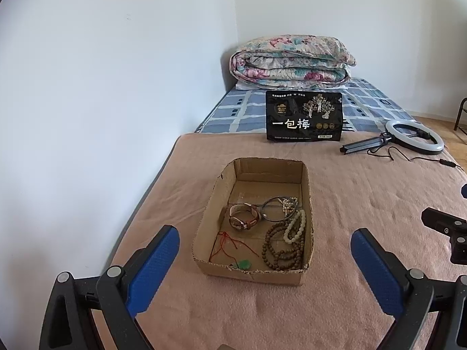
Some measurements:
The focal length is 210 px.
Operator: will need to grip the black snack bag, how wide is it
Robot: It measures about 15 cm.
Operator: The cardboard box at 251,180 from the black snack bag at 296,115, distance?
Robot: My estimate is 25 cm.
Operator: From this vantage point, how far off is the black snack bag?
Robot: It's about 60 cm away.
